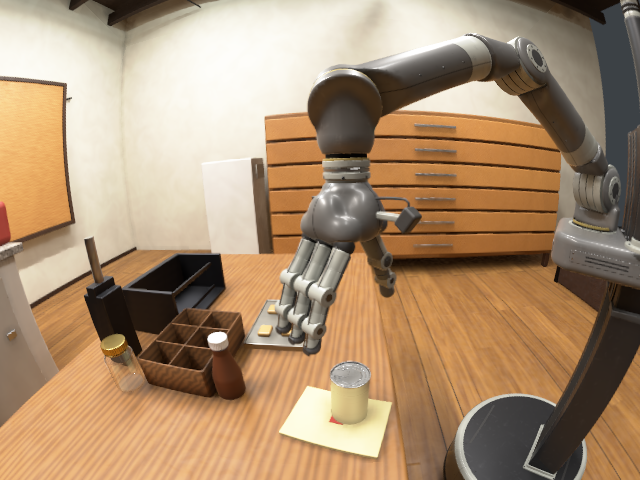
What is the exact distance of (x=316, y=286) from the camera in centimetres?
31.8

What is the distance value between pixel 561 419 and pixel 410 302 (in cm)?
189.1

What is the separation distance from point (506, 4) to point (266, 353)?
5.332 meters

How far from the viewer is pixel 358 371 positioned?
403mm

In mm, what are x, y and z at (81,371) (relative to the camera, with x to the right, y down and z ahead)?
(-566, 312, 460)

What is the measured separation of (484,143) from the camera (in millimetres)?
2495

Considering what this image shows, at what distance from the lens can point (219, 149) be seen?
374.4cm

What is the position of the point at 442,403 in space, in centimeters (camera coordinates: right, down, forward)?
(65.9, 88.0, 127.0)

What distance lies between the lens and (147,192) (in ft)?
13.185

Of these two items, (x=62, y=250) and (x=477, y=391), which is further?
(x=62, y=250)

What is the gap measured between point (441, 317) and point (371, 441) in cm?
200.0

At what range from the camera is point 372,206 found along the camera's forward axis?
0.322 metres

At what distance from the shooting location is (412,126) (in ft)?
8.310

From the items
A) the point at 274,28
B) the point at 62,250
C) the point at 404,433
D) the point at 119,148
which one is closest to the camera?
the point at 404,433

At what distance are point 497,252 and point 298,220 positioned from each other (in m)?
2.266

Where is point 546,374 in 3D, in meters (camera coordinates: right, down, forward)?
(1.428, 0.848, 1.264)

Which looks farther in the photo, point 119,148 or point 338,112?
point 119,148

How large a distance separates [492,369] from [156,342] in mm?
1805

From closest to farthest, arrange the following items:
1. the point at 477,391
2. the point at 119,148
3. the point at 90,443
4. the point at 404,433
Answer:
the point at 90,443 < the point at 404,433 < the point at 477,391 < the point at 119,148

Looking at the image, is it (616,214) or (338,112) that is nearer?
(338,112)

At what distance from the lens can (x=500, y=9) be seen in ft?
8.913

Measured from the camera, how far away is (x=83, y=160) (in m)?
3.010

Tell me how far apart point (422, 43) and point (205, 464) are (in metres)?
4.380
